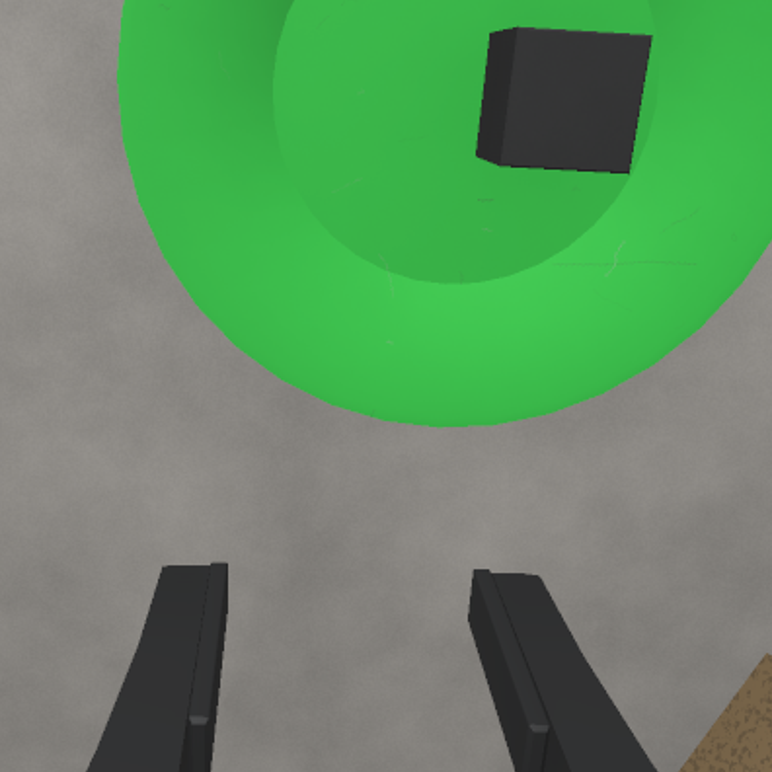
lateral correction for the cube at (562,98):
right
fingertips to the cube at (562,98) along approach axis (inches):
5
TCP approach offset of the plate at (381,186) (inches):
6
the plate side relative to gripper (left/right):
right
